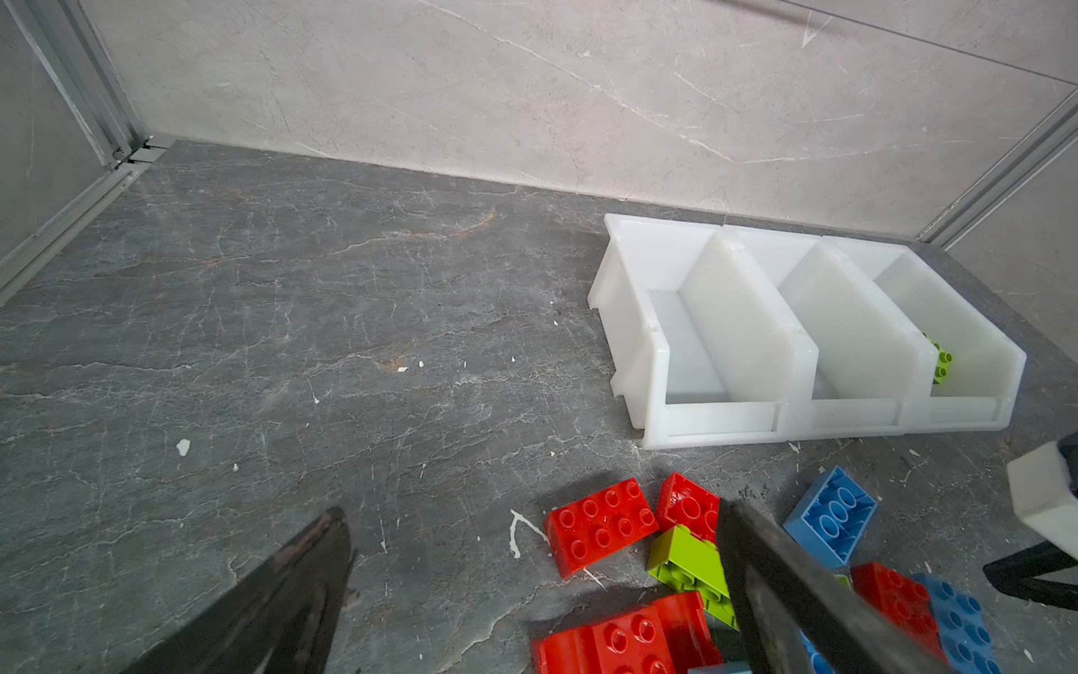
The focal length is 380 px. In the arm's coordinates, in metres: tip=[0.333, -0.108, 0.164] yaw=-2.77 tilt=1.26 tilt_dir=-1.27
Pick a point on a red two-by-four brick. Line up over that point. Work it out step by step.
Red two-by-four brick: pixel (608, 520)
Spot straight below the gripper: (480, 638)
Gap right in the picture ≈ 0.070 m
Gap up in the picture ≈ 0.051 m
Picture right, in the arm's axes = (cos(yaw), sin(yaw)) = (cos(-2.77), sin(-2.77)) = (-0.932, -0.363)
Picture up, in the arm's axes = (-sin(yaw), cos(yaw)) = (0.363, -0.932)
Move = gap right · picture right + gap up · picture up = 0.070 · (-0.932, -0.363) + 0.051 · (0.363, -0.932) = (-0.047, -0.073) m
New position = tip + move = (0.333, -0.108) + (-0.047, -0.073) = (0.286, -0.181) m
Distance to move = √((-0.047)² + (-0.073)²) = 0.087 m
Lined up before moving (within 0.02 m)? 0.087 ≥ 0.02, so no
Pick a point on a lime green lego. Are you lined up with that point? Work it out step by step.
Lime green lego: pixel (683, 563)
Spot straight below the gripper: (480, 638)
Gap right in the picture ≈ 0.107 m
Gap up in the picture ≈ 0.028 m
Picture right, in the arm's axes = (cos(yaw), sin(yaw)) = (cos(-2.77), sin(-2.77)) = (-0.932, -0.363)
Picture up, in the arm's axes = (-sin(yaw), cos(yaw)) = (0.363, -0.932)
Move = gap right · picture right + gap up · picture up = 0.107 · (-0.932, -0.363) + 0.028 · (0.363, -0.932) = (-0.090, -0.065) m
New position = tip + move = (0.333, -0.108) + (-0.090, -0.065) = (0.243, -0.173) m
Distance to move = √((-0.090)² + (-0.065)²) = 0.111 m
Lined up (within 0.02 m)? 0.111 ≥ 0.02, so no
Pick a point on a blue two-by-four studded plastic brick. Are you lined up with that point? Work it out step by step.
Blue two-by-four studded plastic brick: pixel (828, 518)
Spot straight below the gripper: (480, 638)
Gap right in the picture ≈ 0.231 m
Gap up in the picture ≈ 0.060 m
Picture right, in the arm's axes = (cos(yaw), sin(yaw)) = (cos(-2.77), sin(-2.77)) = (-0.932, -0.363)
Picture up, in the arm's axes = (-sin(yaw), cos(yaw)) = (0.363, -0.932)
Move = gap right · picture right + gap up · picture up = 0.231 · (-0.932, -0.363) + 0.060 · (0.363, -0.932) = (-0.194, -0.140) m
New position = tip + move = (0.333, -0.108) + (-0.194, -0.140) = (0.139, -0.248) m
Distance to move = √((-0.194)² + (-0.140)²) = 0.239 m
Lined up (within 0.02 m)? 0.239 ≥ 0.02, so no
